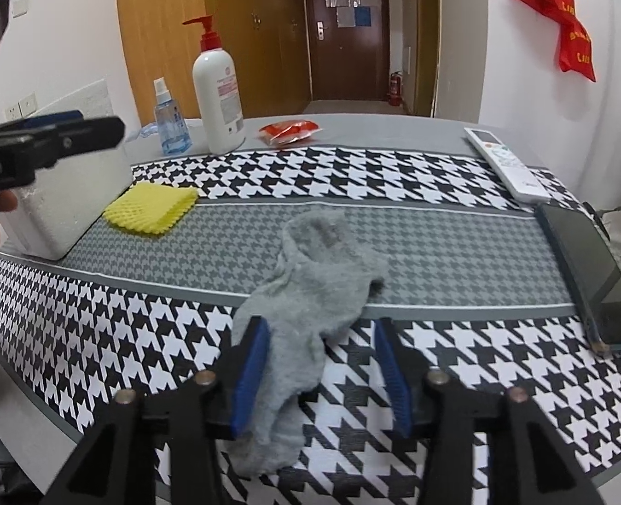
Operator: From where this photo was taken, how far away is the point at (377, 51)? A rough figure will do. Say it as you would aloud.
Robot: two hundred eighty-three centimetres
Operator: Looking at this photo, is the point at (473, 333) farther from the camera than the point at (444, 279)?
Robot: no
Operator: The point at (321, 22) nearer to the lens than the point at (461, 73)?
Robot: no
